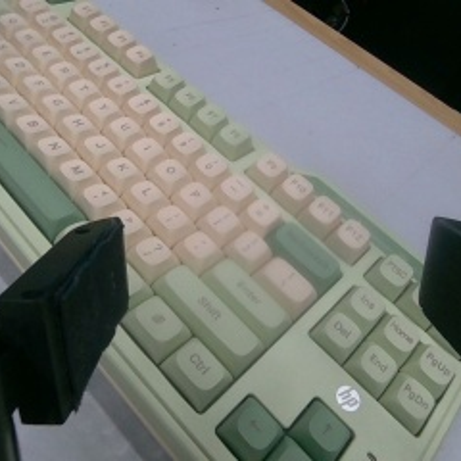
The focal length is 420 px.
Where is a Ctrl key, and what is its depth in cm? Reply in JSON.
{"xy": [198, 375], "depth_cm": 15.1}
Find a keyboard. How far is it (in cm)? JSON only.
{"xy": [279, 360], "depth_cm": 17.0}
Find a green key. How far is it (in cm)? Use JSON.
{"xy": [37, 194], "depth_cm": 18.2}
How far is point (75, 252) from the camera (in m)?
0.08
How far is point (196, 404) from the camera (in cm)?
15.1
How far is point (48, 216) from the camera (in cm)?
17.7
